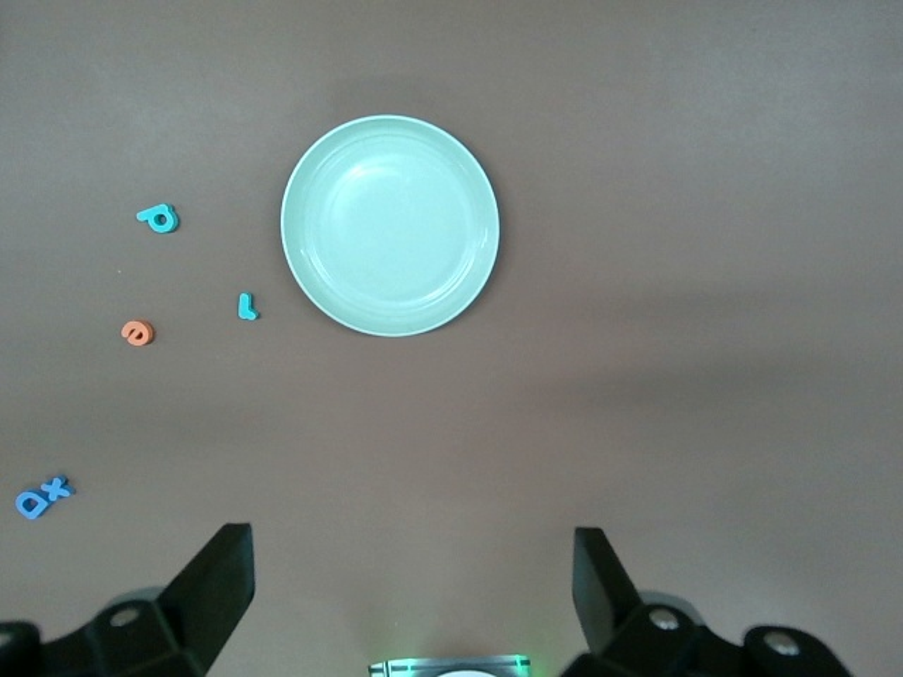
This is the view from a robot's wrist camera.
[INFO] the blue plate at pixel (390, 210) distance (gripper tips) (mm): 398
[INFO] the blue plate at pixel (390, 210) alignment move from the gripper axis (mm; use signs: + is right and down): [-47, -140]
